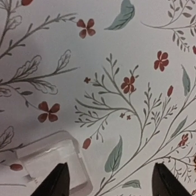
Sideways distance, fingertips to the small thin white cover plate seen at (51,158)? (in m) About 0.038m to the left.
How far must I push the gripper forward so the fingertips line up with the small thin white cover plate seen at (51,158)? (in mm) The small thin white cover plate seen at (51,158): 16mm.
